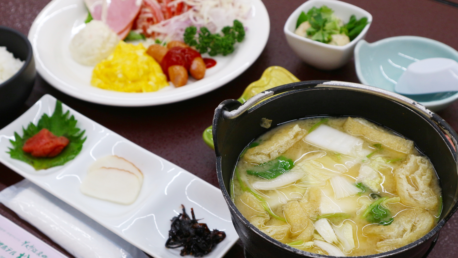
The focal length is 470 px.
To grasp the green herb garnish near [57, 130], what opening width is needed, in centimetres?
Roughly 6.2 centimetres.
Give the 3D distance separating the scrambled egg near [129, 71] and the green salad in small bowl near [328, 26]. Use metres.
Roughly 0.193 metres.
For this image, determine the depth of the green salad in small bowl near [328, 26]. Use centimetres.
Roughly 43.1 centimetres.
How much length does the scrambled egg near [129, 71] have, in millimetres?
Roughly 69 millimetres.
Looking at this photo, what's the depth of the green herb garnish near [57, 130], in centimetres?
Roughly 41.5 centimetres.
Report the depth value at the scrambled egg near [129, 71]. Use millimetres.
Roughly 448 millimetres.
